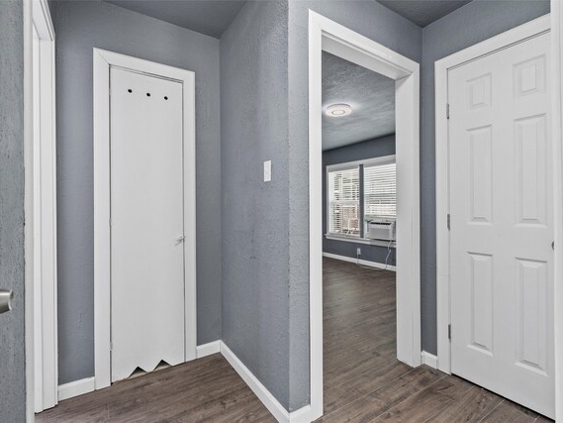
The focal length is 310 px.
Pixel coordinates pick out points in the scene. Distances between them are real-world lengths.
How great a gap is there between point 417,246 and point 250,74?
5.44 ft

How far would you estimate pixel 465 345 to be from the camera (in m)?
2.03

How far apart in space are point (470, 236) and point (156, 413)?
7.20 feet

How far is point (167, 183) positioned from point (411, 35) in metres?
2.06

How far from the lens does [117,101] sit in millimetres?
2061

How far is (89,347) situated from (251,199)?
141cm

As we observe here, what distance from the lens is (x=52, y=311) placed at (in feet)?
5.86

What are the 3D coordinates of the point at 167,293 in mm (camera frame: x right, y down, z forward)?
(-838, 605, 2252)

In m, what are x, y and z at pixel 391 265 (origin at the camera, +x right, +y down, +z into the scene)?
(2.06, 1.02, 5.71)

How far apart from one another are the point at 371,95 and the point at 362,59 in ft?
6.15

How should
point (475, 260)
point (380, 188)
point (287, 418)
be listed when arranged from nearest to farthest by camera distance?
point (287, 418) → point (475, 260) → point (380, 188)

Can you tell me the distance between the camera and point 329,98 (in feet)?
12.5

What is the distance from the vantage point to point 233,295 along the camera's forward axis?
2268mm

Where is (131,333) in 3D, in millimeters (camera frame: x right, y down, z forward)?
(-1037, 840, 2109)

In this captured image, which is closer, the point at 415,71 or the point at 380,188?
the point at 415,71

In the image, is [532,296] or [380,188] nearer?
[532,296]

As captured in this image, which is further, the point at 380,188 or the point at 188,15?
the point at 380,188

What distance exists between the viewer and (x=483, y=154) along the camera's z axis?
6.34 feet

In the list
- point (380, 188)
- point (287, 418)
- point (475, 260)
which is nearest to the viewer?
point (287, 418)

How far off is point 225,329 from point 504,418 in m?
1.83

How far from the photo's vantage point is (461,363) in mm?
2043

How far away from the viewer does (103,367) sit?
199 cm

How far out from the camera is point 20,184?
108cm
